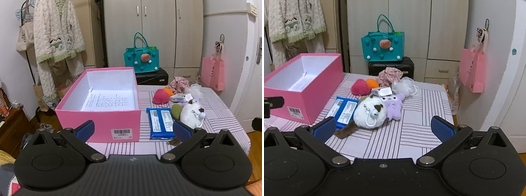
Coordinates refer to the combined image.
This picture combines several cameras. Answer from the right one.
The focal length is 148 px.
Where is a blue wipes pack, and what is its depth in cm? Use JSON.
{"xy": [343, 109], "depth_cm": 39.9}
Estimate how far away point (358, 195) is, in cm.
3.9
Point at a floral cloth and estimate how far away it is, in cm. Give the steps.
Position in the image: (390, 74)
Endpoints: (378, 83), (399, 69)
Size in pixels = √((399 - 378)² + (83 - 69)²) = 25 px
True size ≈ 8.7 cm
Depth = focal length · true size / size in pixels = 148 · 8.7 / 25 = 51.5 cm
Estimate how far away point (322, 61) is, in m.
0.54
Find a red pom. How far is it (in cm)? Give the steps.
Position in the image: (360, 88)
Endpoints: (350, 87), (370, 87)
Size in pixels = 370 - 350 = 20 px
True size ≈ 6.5 cm
Depth = focal length · true size / size in pixels = 148 · 6.5 / 20 = 48.1 cm
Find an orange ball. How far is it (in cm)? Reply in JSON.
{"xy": [372, 83], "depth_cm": 49.5}
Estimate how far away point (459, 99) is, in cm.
118.9
